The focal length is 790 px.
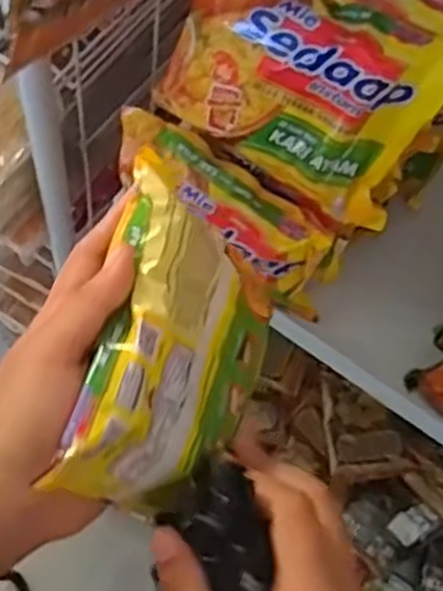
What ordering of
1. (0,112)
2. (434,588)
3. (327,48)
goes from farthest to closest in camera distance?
(434,588), (0,112), (327,48)

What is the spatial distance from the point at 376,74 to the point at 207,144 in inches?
4.49

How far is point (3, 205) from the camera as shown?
595 millimetres

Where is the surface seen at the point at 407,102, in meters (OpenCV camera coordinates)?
(0.098, -0.102, 0.437)

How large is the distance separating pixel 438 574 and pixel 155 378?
25.93 inches

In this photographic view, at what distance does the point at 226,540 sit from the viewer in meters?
0.309

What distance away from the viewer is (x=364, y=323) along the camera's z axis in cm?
78.8

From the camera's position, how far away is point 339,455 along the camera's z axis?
87.7cm

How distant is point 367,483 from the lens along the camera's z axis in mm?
885

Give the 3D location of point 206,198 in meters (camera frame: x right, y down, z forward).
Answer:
(-0.010, -0.058, 0.484)

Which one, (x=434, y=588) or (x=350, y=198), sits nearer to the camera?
(x=350, y=198)

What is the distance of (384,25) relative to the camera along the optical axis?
423mm

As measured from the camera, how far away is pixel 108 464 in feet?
1.023

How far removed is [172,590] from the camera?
0.310 m

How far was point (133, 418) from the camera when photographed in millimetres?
303

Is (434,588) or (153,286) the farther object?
(434,588)

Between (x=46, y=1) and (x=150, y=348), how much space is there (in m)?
0.202

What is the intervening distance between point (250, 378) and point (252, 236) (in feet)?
0.414

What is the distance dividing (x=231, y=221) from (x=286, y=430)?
0.475m

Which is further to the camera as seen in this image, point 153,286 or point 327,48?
point 327,48

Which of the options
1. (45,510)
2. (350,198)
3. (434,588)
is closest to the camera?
(45,510)

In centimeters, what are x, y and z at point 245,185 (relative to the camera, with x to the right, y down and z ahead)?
(1.4, -6.5, 48.2)

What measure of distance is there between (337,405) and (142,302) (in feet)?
1.975
